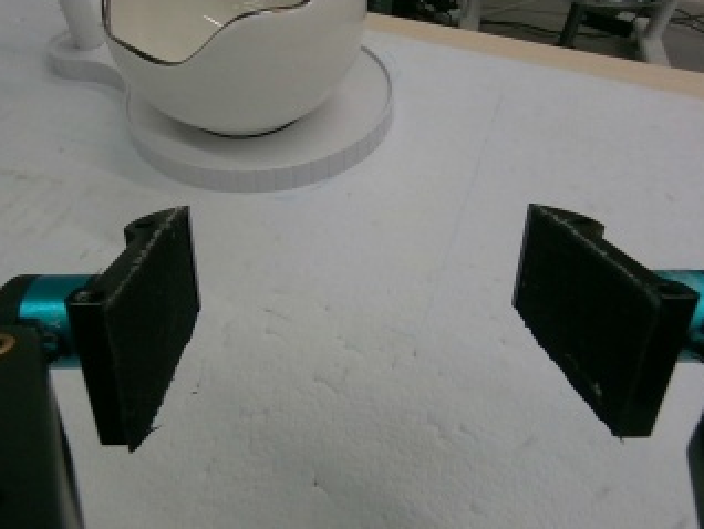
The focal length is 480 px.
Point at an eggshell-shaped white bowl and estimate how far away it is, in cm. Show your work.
Pixel: (264, 69)
Endpoints: (118, 66), (350, 66)
Apparent span = 350 - 118 = 232 px
Actual span ≈ 11.3 cm
Distance = focal length * actual span / apparent span = 480 * 11.3 / 232 = 23.4 cm
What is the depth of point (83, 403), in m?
0.183
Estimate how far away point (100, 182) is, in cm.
26.5
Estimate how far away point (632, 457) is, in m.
0.167
